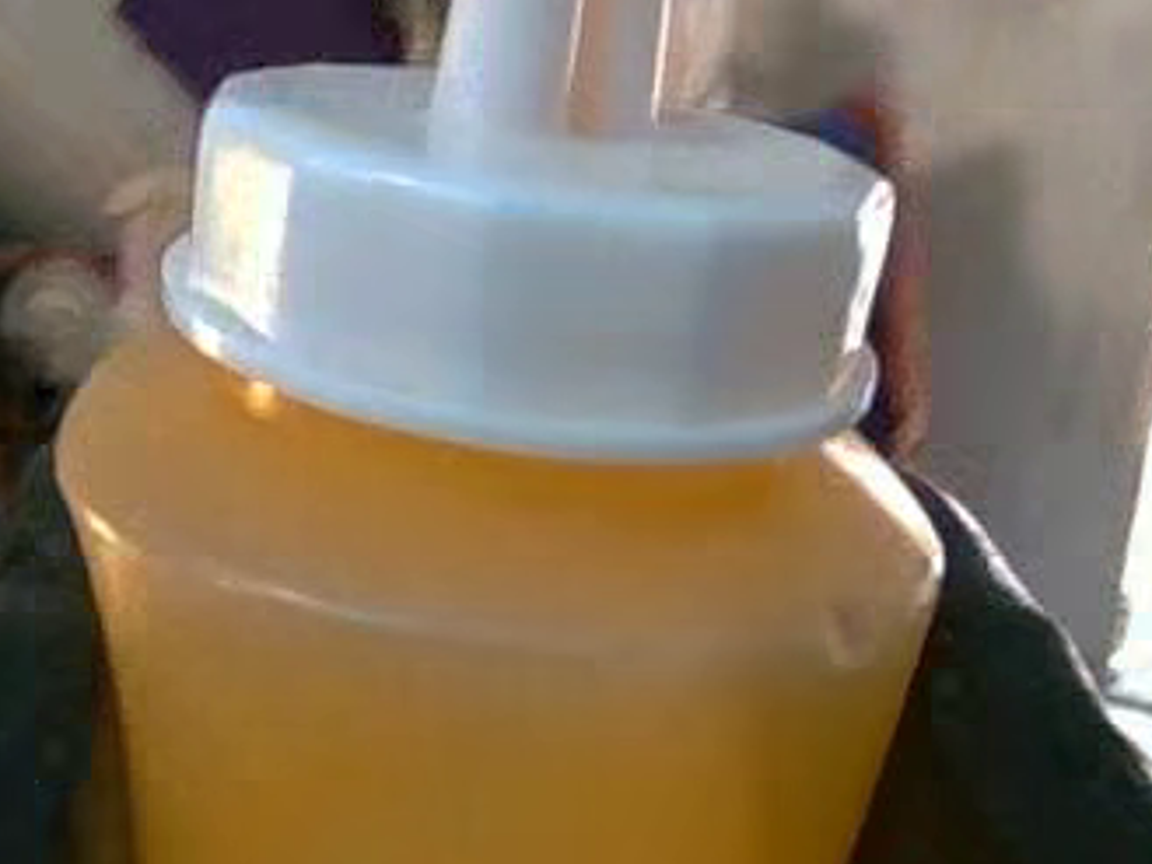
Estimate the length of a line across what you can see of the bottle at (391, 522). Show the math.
Real size ≈ 3.9 cm
Edges: (90, 554), (884, 470)
Size in pixels = √((884 − 90)² + (554 − 470)²) = 798 px
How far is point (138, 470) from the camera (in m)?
0.07
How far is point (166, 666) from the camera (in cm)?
6.3
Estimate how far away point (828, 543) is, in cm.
6.5
